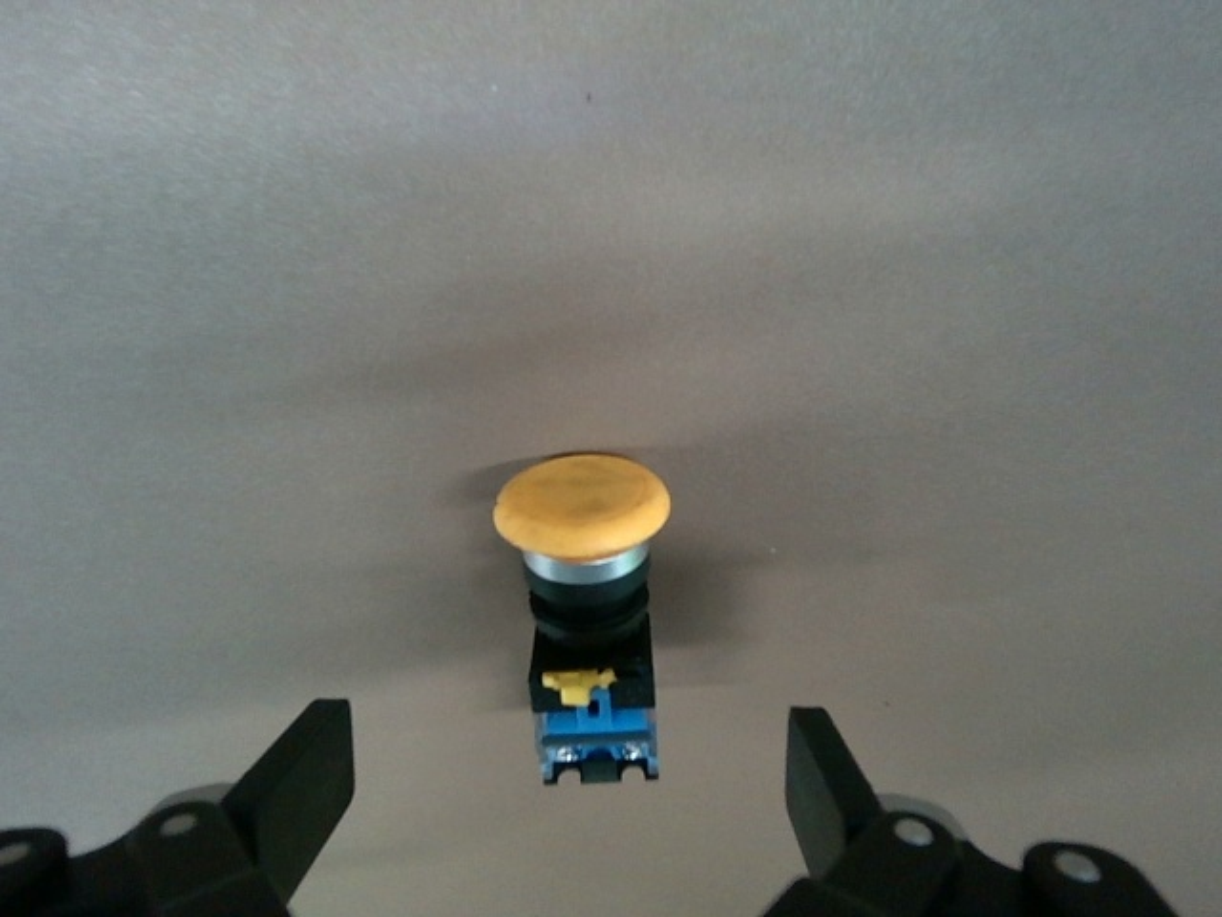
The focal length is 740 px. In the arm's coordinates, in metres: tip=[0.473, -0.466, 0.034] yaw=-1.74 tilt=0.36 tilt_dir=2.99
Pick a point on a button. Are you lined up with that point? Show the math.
Button: at (583, 593)
Going straight down, the gripper lands at: (572, 713)
Offset right in the image ~ 0.003 m
Offset up in the image ~ 0.033 m
Image right, in the arm's axes = (cos(yaw), sin(yaw)) = (cos(-1.74), sin(-1.74)) = (-0.168, -0.986)
Image up, in the arm's axes = (-sin(yaw), cos(yaw)) = (0.986, -0.168)
Move = offset right * image right + offset up * image up = 0.003 * (-0.168, -0.986) + 0.033 * (0.986, -0.168) = (0.032, -0.009) m
Target = tip + move = (0.473, -0.466) + (0.032, -0.009) = (0.505, -0.475) m
Distance to move = sqrt(0.032**2 + (-0.009)**2) = 0.033 m
Lined up (within 0.02 m)? 0.033 >= 0.02, so no
